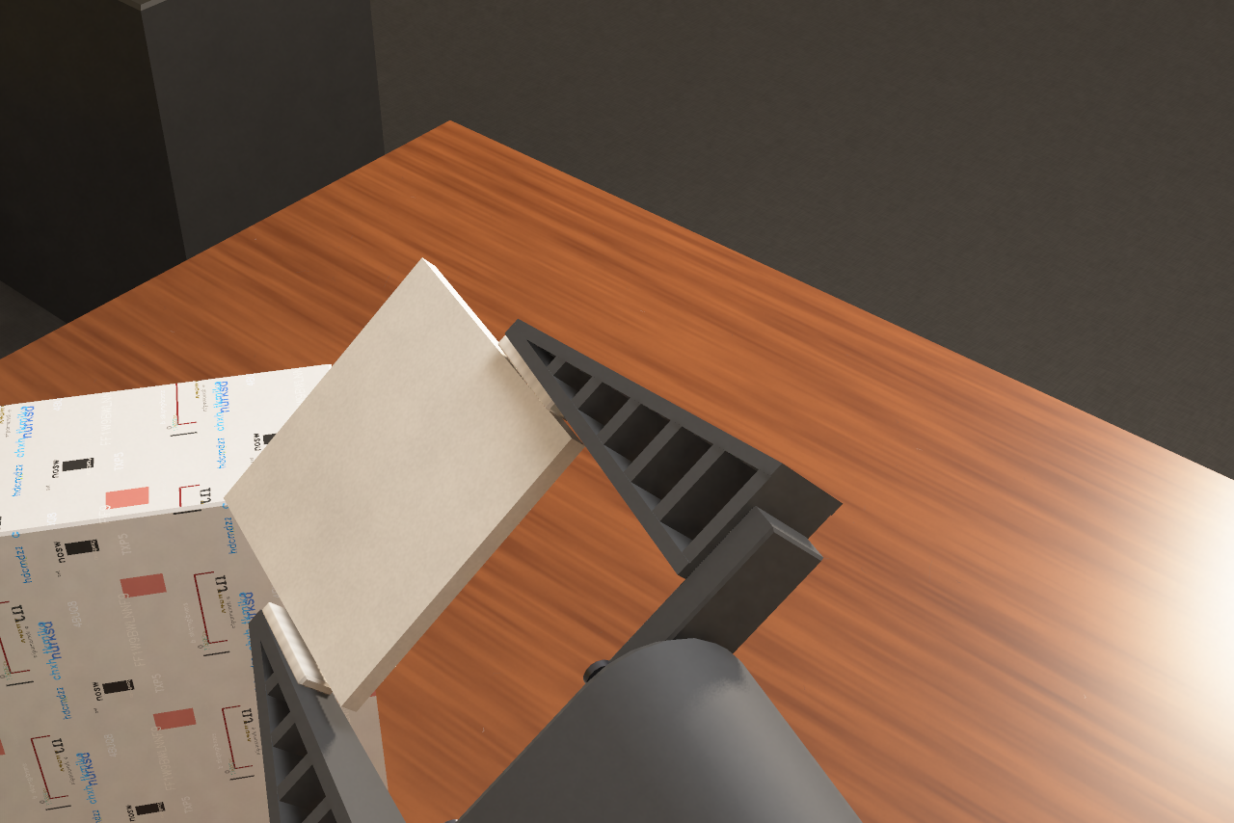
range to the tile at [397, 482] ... 32.2cm
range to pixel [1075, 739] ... 65.8cm
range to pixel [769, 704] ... 26.0cm
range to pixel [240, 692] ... 48.9cm
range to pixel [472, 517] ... 30.7cm
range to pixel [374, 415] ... 33.3cm
